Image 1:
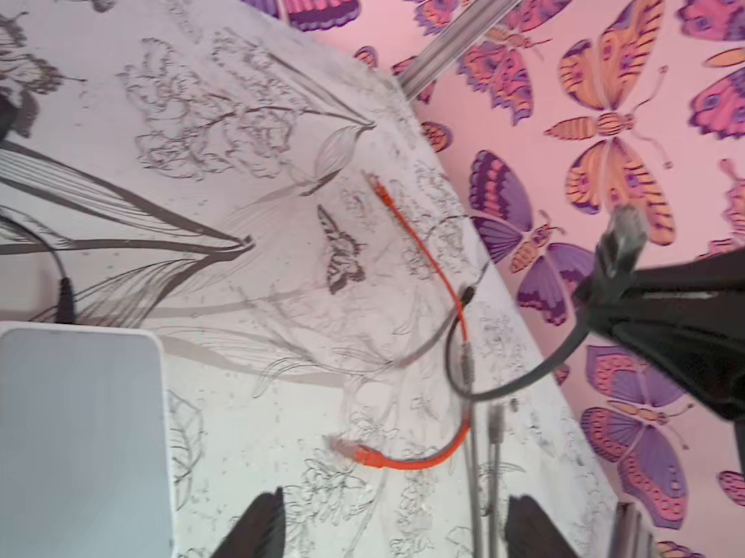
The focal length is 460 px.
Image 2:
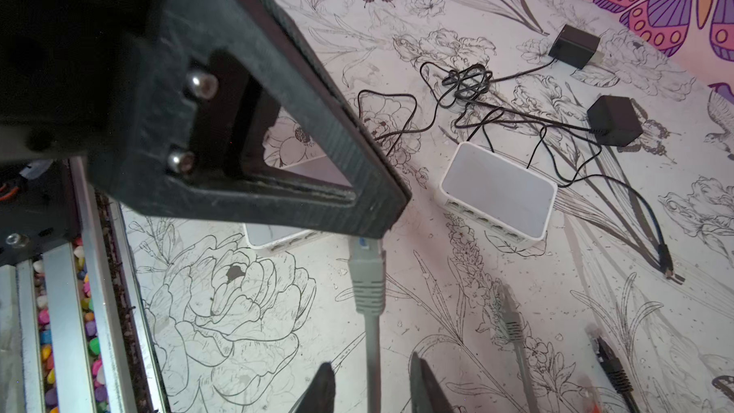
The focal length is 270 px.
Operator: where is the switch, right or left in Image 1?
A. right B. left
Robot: B
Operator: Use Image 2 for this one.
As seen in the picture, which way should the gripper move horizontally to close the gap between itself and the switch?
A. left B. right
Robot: B
